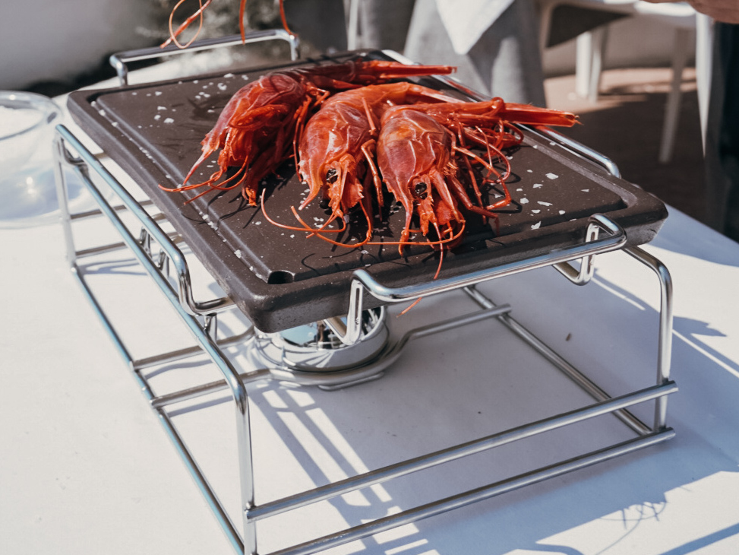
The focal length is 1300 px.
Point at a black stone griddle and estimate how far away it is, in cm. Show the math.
Position in the image: (318, 265)
Opposite edges: (77, 121), (649, 239)
Apparent span = sqrt((649 - 77)**2 + (239 - 121)**2) = 584 px
Actual span ~ 34.4 cm
Depth = focal length * actual span / apparent span = 1300 * 34.4 / 584 = 76.6 cm
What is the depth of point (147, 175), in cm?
82.3
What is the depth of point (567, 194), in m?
0.789
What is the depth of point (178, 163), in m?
0.827
